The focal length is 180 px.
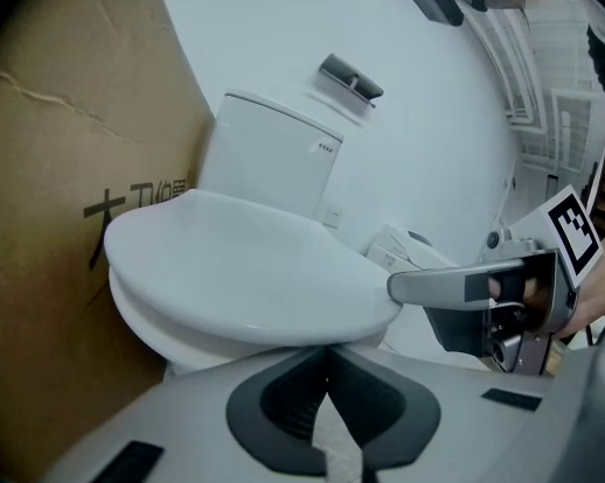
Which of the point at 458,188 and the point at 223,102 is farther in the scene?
the point at 458,188

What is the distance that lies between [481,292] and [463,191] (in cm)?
171.2

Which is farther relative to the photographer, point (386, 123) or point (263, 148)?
point (386, 123)

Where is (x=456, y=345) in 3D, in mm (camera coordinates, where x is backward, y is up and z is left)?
(-114, -99, -144)

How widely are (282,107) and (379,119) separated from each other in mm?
597

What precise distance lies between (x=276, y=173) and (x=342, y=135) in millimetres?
235

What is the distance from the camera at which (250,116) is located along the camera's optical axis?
15.87 inches

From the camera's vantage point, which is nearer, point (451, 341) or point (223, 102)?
point (451, 341)

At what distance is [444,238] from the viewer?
1258 mm

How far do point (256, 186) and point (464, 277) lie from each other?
1.556ft

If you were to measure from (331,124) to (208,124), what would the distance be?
50.7 cm

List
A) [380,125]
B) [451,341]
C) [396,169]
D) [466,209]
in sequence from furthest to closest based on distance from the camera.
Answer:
[466,209] > [396,169] > [380,125] > [451,341]

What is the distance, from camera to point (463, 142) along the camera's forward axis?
96.5cm

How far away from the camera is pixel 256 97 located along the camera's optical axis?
390 mm

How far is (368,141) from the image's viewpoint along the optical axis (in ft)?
2.53

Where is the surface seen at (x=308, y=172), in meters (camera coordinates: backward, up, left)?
(-0.495, 0.201, -0.016)

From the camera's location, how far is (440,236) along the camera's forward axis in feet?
4.02

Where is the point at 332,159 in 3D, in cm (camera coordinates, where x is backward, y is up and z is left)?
(-50.3, 24.9, -8.5)

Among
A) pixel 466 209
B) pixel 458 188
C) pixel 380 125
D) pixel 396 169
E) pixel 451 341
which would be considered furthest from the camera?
pixel 466 209

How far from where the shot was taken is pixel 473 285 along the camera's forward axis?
0.284 ft

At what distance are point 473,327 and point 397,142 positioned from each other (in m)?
1.01

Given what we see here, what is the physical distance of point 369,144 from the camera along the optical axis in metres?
0.78

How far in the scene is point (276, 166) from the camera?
1.520 feet
